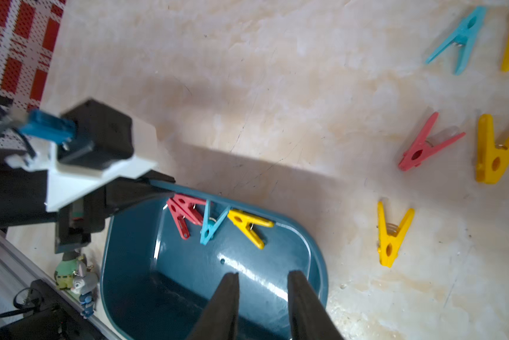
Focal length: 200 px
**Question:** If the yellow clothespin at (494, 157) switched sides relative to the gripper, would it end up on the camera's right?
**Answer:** No

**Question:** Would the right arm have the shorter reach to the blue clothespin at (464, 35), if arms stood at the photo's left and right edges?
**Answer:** Yes

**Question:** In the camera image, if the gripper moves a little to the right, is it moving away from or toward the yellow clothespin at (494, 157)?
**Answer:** Toward

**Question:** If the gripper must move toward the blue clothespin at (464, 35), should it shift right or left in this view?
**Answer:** Right

